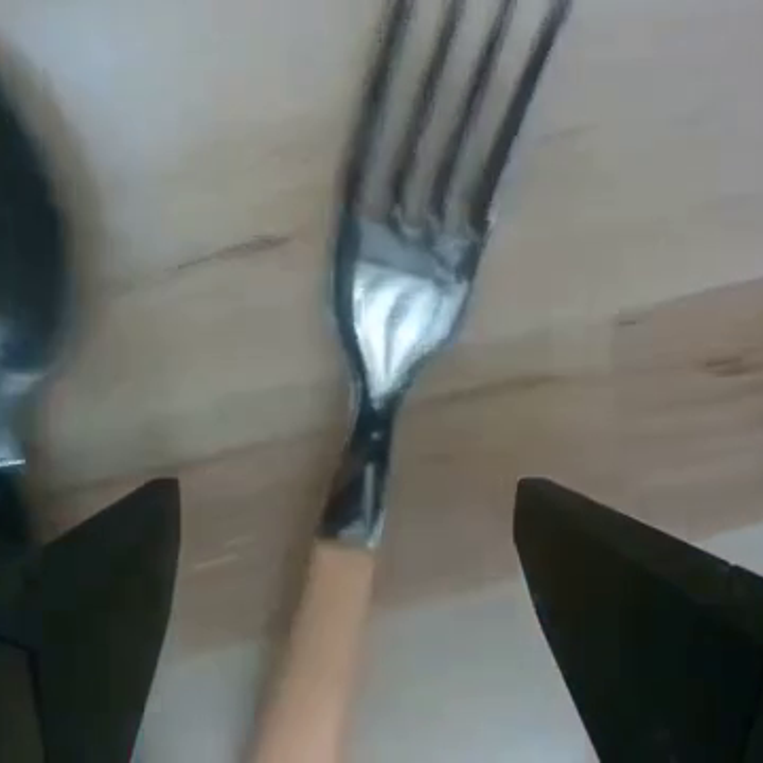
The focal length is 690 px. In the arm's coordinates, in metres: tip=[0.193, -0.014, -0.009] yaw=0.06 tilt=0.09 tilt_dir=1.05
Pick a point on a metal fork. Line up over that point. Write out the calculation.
Metal fork: at (407, 276)
Where the gripper would land: (343, 480)
Offset right in the image ≈ 0.011 m
Offset up in the image ≈ 0.034 m
Image right, in the arm's axes = (cos(yaw), sin(yaw)) = (cos(0.06), sin(0.06)) = (0.998, 0.060)
Image up, in the arm's axes = (-sin(yaw), cos(yaw)) = (-0.060, 0.998)
Move = offset right · image right + offset up · image up = 0.011 · (0.998, 0.060) + 0.034 · (-0.060, 0.998) = (0.009, 0.035) m
Target = tip + move = (0.193, -0.014) + (0.009, 0.035) = (0.202, 0.021) m
Length of the move = √(0.009² + 0.035²) = 0.036 m
Lined up before the move (within 0.02 m)? 0.036 ≥ 0.02, so no
